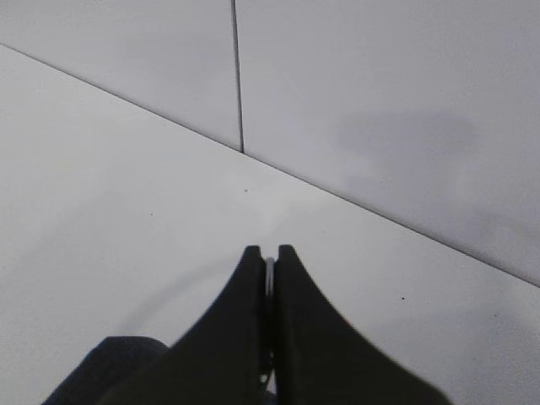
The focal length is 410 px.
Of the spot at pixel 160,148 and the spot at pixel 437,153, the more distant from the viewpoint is the spot at pixel 160,148.
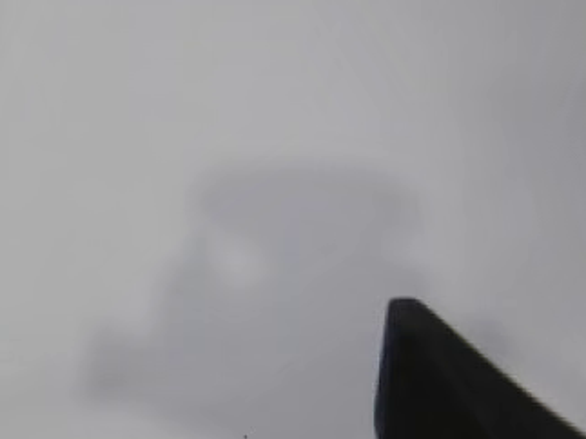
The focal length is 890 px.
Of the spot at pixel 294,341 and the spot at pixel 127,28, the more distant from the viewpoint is the spot at pixel 127,28.
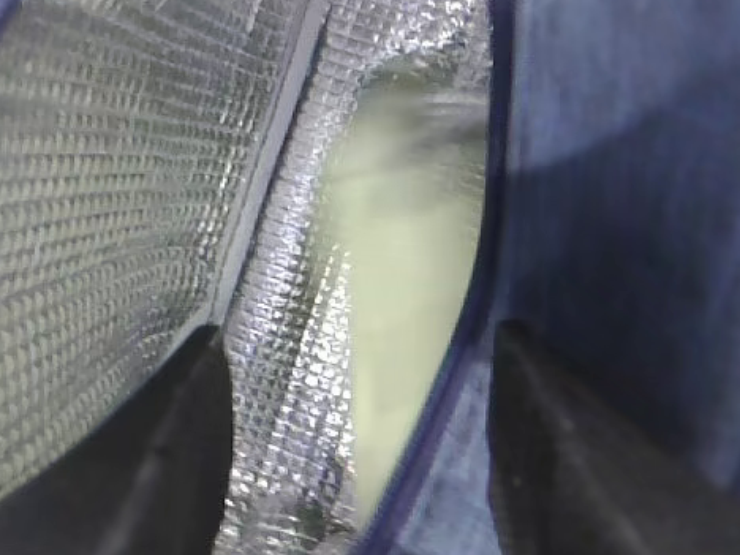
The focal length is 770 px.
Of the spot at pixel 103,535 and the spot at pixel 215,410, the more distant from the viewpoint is the spot at pixel 215,410.
